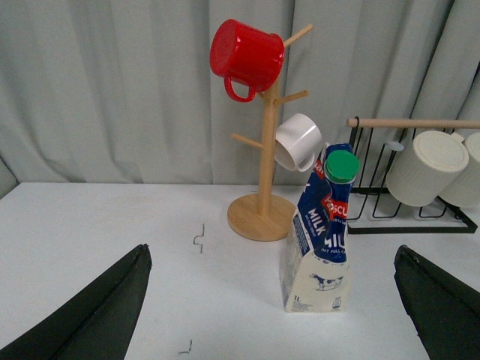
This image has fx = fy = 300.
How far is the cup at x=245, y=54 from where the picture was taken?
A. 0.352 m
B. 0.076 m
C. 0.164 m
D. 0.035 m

A

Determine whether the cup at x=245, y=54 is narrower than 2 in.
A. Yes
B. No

B

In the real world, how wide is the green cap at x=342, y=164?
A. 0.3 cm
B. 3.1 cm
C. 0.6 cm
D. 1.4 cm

B

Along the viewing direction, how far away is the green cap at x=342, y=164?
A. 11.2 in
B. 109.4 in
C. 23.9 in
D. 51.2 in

A

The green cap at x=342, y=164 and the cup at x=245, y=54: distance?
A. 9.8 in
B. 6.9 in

B

